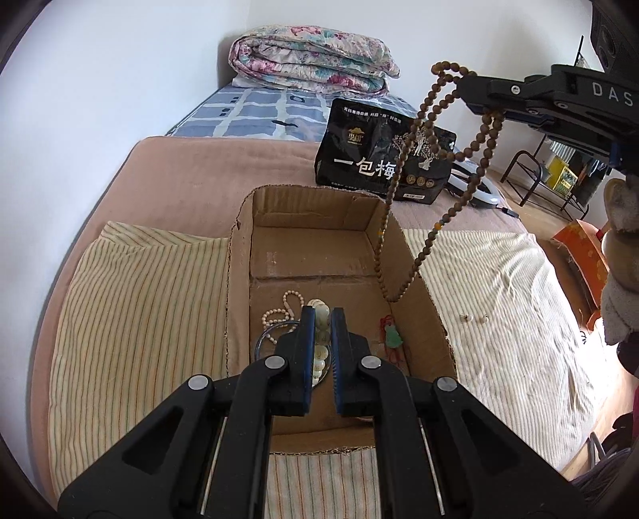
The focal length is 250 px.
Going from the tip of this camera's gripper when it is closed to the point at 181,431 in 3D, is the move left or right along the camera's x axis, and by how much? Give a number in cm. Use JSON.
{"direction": "left", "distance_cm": 3.6}

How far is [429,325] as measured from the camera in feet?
0.68

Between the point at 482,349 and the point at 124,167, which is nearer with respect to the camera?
the point at 482,349

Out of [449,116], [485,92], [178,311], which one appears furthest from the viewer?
[449,116]

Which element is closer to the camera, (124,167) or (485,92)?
(485,92)

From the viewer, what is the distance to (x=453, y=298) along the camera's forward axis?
29.9cm

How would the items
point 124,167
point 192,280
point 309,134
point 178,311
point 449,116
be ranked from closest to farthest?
point 178,311, point 192,280, point 124,167, point 309,134, point 449,116

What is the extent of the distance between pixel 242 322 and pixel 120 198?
1.027 ft

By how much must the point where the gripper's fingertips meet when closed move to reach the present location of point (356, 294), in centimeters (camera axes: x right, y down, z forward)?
(4.0, 1.2, 14.0)

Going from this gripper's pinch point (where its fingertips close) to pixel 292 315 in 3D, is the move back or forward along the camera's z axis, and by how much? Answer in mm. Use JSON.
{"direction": "forward", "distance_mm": 108}

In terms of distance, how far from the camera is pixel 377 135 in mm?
353

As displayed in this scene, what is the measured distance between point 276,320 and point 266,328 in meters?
0.01

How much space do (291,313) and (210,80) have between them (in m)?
0.97

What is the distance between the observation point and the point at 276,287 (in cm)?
25.7

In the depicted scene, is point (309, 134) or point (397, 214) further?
point (309, 134)

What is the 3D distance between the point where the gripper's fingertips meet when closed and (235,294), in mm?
95

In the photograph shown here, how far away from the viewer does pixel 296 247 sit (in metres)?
0.30

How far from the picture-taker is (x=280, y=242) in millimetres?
297

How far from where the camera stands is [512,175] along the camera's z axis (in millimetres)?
1722

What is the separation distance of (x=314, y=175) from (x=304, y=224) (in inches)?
5.70

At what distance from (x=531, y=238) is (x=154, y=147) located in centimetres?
91.5

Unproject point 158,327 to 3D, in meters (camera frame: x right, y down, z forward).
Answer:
(-0.161, 0.075, 0.198)

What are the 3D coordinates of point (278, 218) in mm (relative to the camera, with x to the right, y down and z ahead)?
(-53, -42, 306)

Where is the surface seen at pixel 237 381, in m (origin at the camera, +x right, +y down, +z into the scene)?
(-0.028, 0.044, 0.071)

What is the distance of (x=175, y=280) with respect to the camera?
235 mm

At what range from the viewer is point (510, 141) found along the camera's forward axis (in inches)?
60.53

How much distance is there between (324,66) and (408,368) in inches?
43.83
